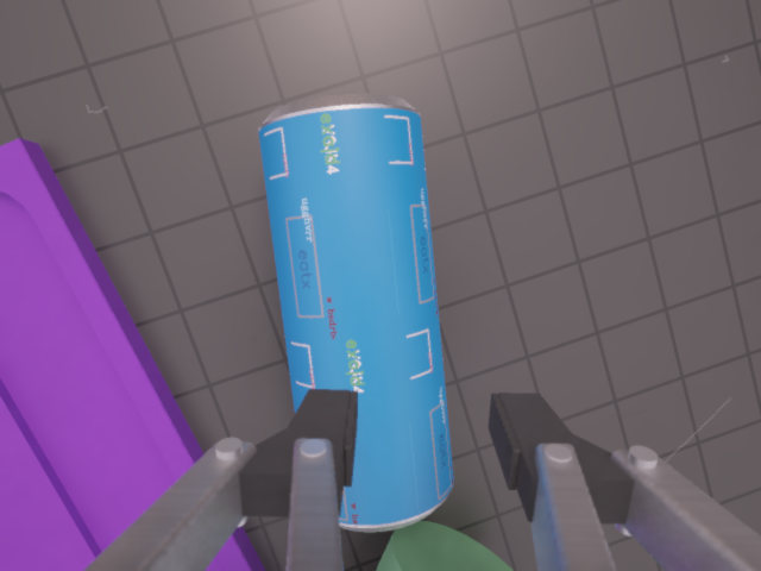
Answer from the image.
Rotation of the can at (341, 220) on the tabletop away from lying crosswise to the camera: 84 degrees
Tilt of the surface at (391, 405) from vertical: 79 degrees
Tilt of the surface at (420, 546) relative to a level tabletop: 90 degrees
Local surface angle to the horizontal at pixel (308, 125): 22 degrees
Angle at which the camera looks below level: 82 degrees
